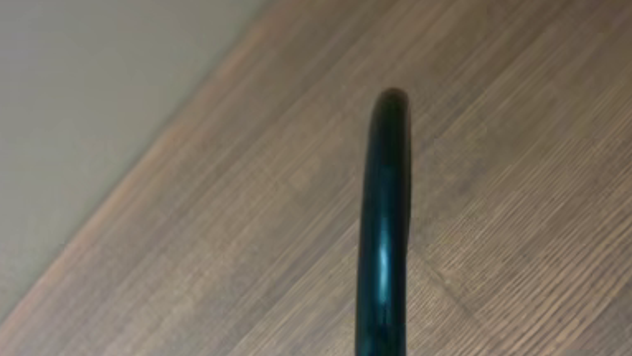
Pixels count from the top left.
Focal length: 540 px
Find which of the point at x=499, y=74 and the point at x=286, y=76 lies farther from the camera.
The point at x=286, y=76

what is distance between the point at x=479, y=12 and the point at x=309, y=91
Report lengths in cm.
13.8 cm

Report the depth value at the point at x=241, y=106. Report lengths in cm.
46.5 cm

